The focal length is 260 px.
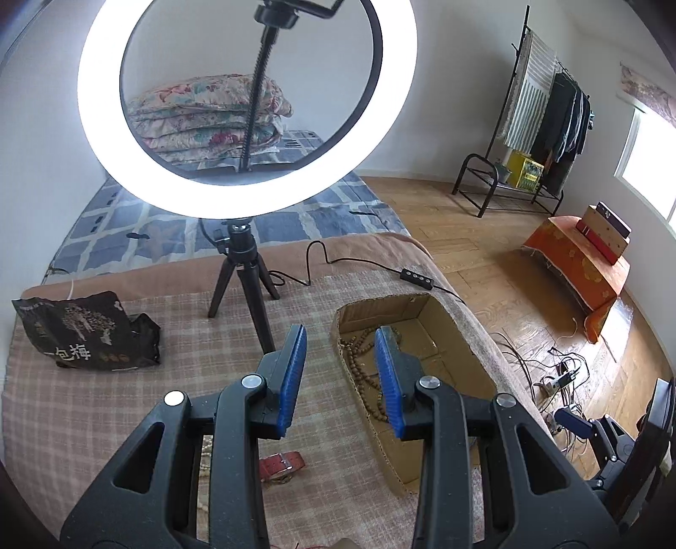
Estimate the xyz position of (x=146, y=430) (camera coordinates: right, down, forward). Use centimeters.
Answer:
(-5.5, 4.6, 5.0)

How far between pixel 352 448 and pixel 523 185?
7.278ft

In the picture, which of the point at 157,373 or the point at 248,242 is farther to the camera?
the point at 157,373

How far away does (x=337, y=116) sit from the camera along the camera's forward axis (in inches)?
53.34

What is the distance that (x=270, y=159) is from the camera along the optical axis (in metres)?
0.90

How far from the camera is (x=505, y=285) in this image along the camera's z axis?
1.09 m

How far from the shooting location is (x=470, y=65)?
48.36 inches

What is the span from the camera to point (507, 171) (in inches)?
59.98

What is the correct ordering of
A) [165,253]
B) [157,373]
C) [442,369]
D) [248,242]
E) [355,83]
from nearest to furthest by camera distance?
[248,242]
[157,373]
[442,369]
[165,253]
[355,83]

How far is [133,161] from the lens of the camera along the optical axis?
0.411ft

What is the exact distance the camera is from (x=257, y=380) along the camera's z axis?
78 mm

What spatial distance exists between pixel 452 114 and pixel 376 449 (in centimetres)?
202.5

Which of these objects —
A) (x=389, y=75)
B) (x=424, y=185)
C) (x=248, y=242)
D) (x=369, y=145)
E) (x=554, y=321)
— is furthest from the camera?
(x=424, y=185)

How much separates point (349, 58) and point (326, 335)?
4.875ft

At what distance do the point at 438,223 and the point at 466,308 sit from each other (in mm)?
1030

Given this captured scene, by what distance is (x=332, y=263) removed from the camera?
0.50m

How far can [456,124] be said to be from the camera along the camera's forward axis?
5.214 ft

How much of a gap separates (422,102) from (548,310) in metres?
1.49

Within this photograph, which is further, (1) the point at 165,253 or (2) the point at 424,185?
(2) the point at 424,185

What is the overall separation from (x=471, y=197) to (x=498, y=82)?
1.05 meters

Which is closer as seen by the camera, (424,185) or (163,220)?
(163,220)

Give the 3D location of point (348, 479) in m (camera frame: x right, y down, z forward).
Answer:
(0.012, 0.241, 0.235)

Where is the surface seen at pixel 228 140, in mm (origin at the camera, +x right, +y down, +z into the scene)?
(-416, -504, 833)
